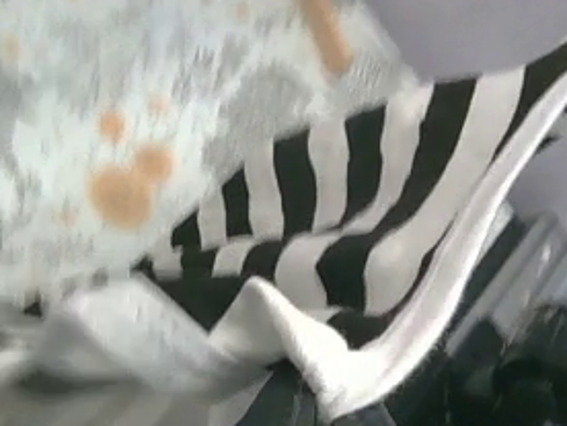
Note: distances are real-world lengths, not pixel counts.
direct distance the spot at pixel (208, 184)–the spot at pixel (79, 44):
13.3 cm
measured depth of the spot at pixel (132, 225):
55.3 cm
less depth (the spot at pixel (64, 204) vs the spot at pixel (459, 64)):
the spot at pixel (64, 204)
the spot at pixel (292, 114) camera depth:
69.0 cm
